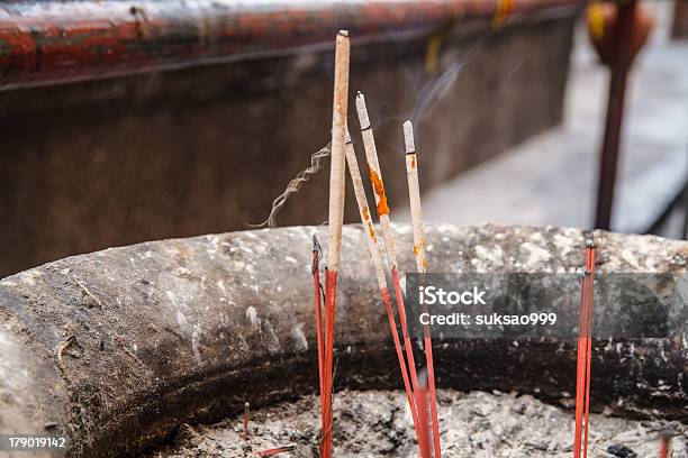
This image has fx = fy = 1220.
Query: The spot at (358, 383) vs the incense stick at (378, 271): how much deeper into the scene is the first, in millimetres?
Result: 141 mm.
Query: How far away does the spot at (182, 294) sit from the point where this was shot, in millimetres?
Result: 848 mm.
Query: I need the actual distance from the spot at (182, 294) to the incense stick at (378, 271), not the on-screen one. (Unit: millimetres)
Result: 151 mm.
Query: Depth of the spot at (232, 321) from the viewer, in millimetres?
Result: 862 mm.
